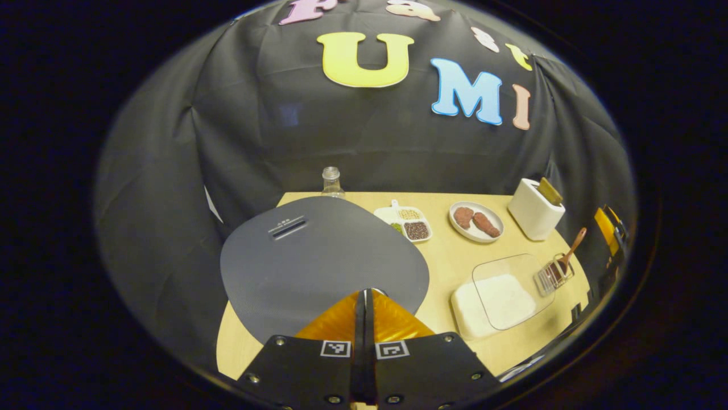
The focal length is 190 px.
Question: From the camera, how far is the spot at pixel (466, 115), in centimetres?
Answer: The spot at pixel (466, 115) lies at roughly 56.5 cm from the camera.

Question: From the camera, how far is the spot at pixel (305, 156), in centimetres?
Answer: The spot at pixel (305, 156) lies at roughly 62.2 cm from the camera.

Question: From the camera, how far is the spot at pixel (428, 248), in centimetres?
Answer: The spot at pixel (428, 248) lies at roughly 48.2 cm from the camera.

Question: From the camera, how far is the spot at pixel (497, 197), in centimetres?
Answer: The spot at pixel (497, 197) lies at roughly 73.3 cm from the camera.

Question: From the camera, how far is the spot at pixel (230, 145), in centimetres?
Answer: The spot at pixel (230, 145) lies at roughly 52.3 cm from the camera.

